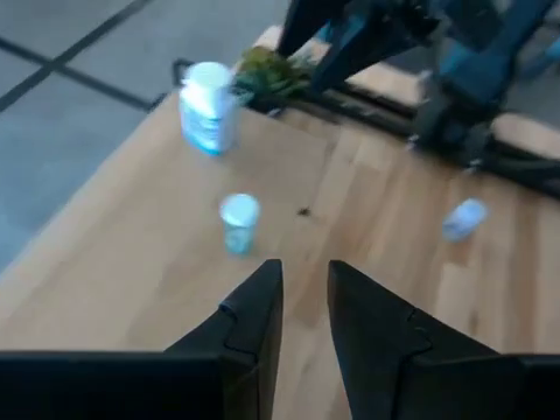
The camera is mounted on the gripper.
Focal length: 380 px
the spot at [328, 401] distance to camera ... 41.5 centimetres.
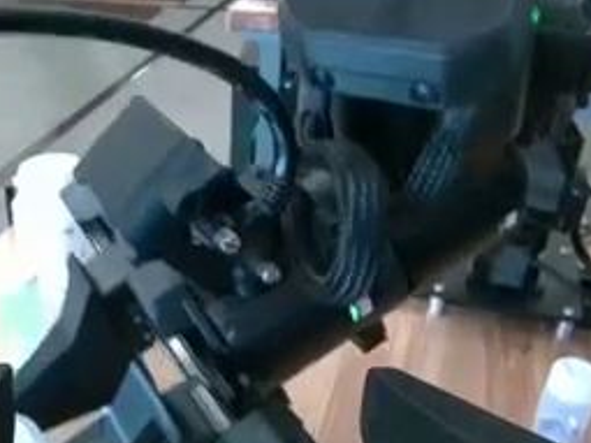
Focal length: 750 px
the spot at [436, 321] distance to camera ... 70.9 centimetres.
